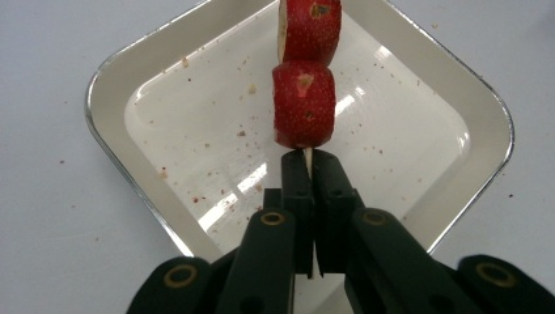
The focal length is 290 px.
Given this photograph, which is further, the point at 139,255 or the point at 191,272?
the point at 139,255

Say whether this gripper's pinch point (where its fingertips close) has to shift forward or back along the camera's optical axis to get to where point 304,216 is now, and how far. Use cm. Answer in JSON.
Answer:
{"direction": "back", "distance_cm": 3.8}

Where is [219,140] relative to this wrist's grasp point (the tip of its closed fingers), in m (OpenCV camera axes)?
(-0.037, -0.015, 0.019)

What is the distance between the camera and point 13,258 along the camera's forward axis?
0.372 ft

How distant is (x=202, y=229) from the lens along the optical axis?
0.390 ft

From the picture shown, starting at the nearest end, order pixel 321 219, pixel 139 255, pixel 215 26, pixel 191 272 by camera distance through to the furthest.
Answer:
pixel 191 272 < pixel 321 219 < pixel 139 255 < pixel 215 26

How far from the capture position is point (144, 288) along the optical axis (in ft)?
0.173

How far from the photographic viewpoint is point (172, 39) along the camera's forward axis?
0.137m

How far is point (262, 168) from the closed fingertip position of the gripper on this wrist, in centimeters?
2.3

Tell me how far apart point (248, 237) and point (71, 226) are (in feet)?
0.321

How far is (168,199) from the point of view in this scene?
0.389ft

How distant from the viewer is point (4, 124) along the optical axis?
130 mm

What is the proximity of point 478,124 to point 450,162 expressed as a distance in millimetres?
24

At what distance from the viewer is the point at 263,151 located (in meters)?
0.132

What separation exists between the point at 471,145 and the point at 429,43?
5.5cm

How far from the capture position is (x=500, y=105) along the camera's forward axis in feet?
0.431

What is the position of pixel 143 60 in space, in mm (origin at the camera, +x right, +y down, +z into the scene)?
(-63, -46, 133)

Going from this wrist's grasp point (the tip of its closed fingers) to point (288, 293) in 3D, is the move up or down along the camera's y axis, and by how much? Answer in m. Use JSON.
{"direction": "down", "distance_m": 0.016}

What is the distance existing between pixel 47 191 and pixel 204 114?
7.5 cm

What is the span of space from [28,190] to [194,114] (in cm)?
7.8

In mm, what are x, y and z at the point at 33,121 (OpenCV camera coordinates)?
(-115, -17, 132)

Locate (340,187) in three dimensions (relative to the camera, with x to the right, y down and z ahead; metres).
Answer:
(0.017, 0.008, 0.078)

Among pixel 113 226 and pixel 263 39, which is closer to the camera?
pixel 113 226

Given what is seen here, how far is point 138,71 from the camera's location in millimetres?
134

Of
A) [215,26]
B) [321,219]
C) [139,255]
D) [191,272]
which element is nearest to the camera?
[191,272]
